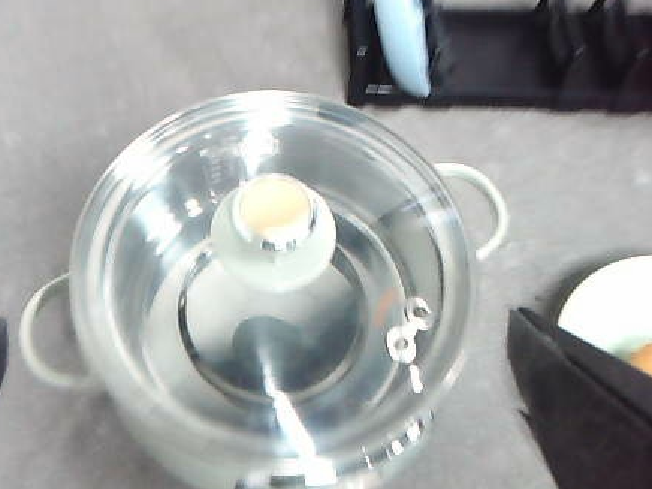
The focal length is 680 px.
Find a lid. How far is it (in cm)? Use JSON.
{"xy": [293, 196], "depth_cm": 37.2}
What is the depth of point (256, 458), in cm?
35.3
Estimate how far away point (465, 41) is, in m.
0.686
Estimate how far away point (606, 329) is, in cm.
53.4
